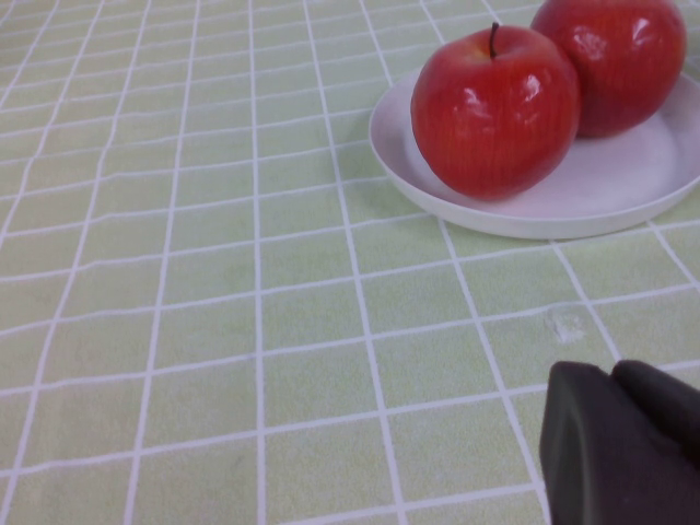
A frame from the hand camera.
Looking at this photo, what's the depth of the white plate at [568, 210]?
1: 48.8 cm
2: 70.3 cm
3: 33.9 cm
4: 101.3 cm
3
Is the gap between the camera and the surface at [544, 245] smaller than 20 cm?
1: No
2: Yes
1
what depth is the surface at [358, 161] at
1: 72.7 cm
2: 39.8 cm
2
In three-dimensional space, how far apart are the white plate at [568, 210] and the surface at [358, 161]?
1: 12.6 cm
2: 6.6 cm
1
